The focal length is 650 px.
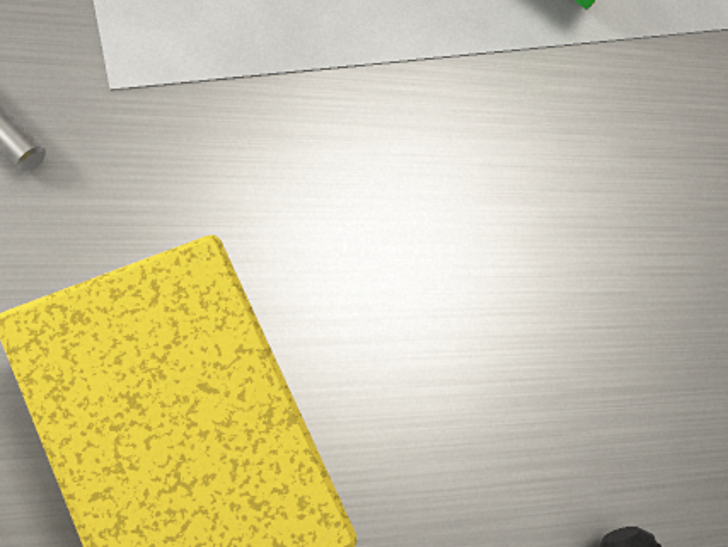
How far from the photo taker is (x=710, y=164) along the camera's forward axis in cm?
25.4

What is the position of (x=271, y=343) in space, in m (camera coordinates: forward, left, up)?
(0.198, 0.028, -0.021)

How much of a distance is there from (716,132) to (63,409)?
251mm

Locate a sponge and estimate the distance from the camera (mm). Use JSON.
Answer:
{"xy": [174, 443], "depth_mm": 150}

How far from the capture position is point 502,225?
22.6 cm

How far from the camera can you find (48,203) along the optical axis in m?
0.194

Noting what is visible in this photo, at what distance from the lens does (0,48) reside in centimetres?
20.4

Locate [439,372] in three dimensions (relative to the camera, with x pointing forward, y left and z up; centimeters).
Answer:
(20.7, -2.4, -3.2)

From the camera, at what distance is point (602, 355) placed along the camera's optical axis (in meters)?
0.221

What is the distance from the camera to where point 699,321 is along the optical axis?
0.234m

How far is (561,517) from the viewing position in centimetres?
20.3

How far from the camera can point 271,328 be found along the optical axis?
199 millimetres
